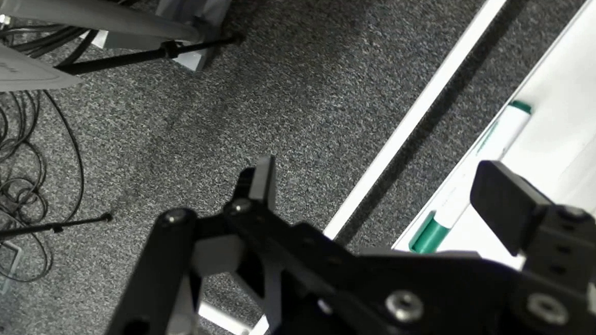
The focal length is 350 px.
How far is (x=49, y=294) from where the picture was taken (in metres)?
1.162

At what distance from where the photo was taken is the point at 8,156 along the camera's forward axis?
1039 mm

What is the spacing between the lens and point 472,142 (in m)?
0.932

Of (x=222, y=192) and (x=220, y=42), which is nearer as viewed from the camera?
(x=220, y=42)

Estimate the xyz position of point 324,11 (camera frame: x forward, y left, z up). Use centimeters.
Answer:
(87.4, -6.5, 38.7)

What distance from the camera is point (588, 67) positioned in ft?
0.826

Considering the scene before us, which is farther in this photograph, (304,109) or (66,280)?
(66,280)

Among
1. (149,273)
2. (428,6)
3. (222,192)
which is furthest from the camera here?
(222,192)

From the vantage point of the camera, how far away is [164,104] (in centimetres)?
96.5

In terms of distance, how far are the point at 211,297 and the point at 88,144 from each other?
0.593 m

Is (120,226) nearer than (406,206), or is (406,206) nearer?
(406,206)

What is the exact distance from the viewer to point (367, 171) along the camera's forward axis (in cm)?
96.8

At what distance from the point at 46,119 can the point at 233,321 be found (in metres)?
0.815

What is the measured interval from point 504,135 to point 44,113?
1151 mm

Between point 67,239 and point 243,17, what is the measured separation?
0.878 metres

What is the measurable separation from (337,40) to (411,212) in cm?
50.9

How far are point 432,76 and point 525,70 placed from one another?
0.223 meters

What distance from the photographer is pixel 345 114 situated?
937 millimetres

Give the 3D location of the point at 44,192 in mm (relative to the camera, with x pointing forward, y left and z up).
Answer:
(1063, 775, -76)

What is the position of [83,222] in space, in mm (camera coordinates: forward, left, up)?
(1066, 657, -169)

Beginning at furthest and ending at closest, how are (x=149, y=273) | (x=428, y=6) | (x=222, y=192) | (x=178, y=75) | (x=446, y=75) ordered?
(x=222, y=192), (x=178, y=75), (x=428, y=6), (x=446, y=75), (x=149, y=273)

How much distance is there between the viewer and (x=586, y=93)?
0.872 feet

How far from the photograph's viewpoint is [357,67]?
902 millimetres
